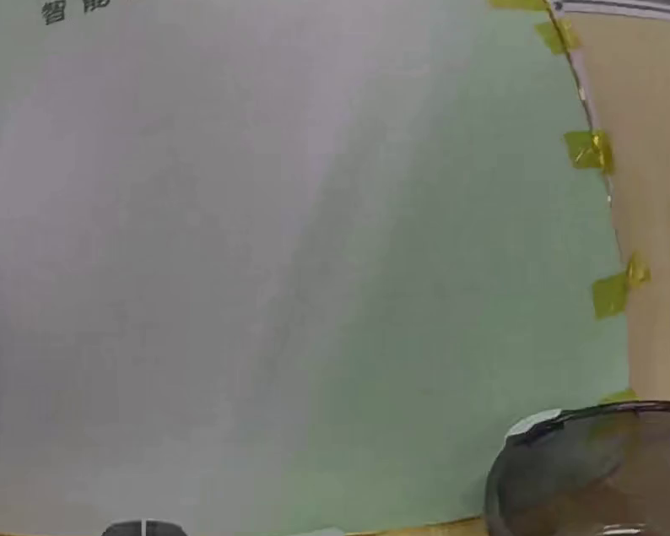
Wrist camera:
1. Distance of the point at (379, 217) from the lens?
[a] 35.3 cm
[b] 21.5 cm
[c] 58.0 cm
c
2. How far does the camera sit from the point at (467, 258)?
[a] 27.5 cm
[b] 59.0 cm
b
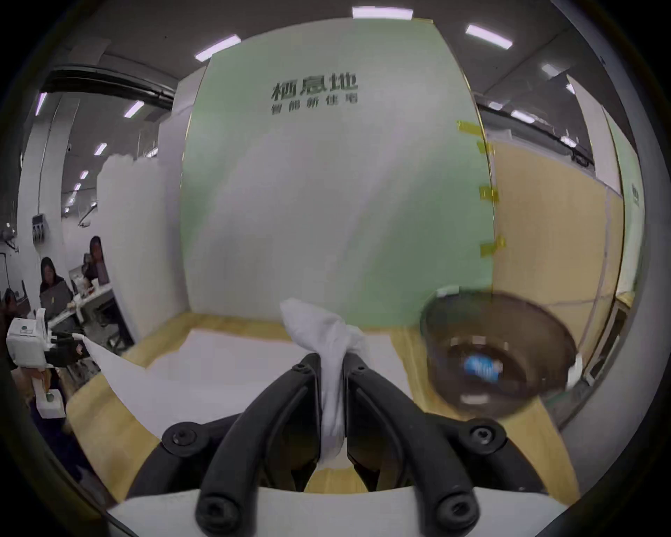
3. Distance of the point at (177, 171) from the lens?
[a] 59.7 cm
[b] 38.6 cm
a
4. How far does the camera sit from the point at (441, 353)?
[a] 42.0 cm
[b] 27.2 cm
[c] 64.9 cm
b
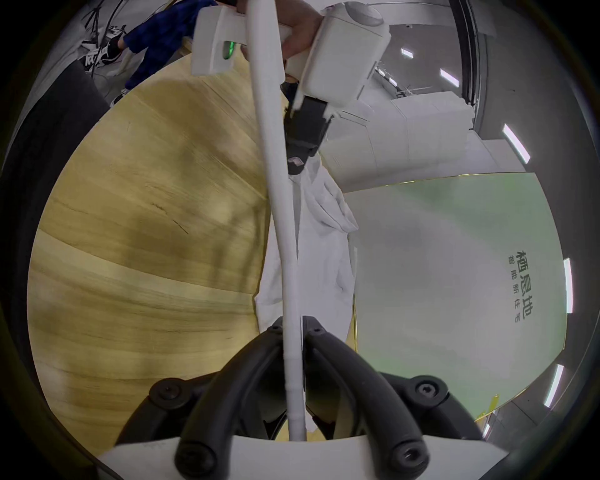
5. Distance of the point at (326, 263) from the lens?
[a] 39.3 cm
[b] 24.1 cm
a
6. How far does the camera sit from the point at (182, 272)?
[a] 8.5 cm
[b] 12.0 cm
b
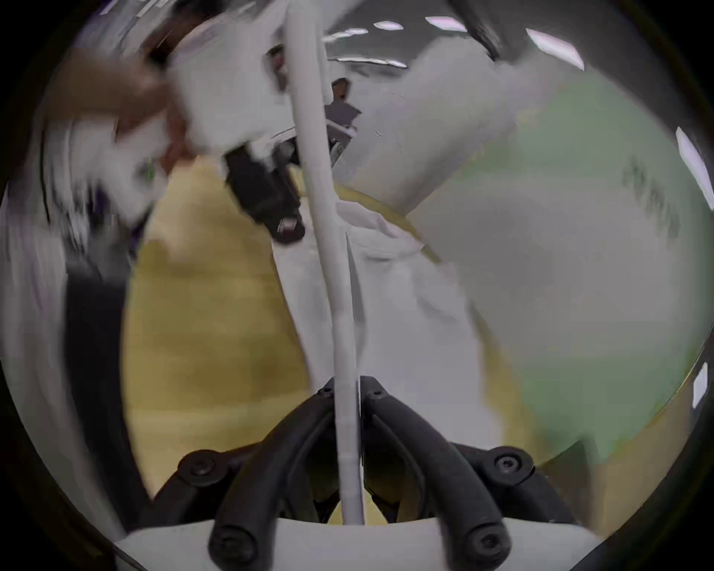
7. Distance of the point at (299, 233) from the lens?
[a] 16.0 cm
[b] 11.4 cm
[c] 8.1 cm
[d] 22.4 cm
d
8. How far does the camera sit from the point at (381, 293)?
[a] 35.6 cm
[b] 8.8 cm
[c] 17.7 cm
a
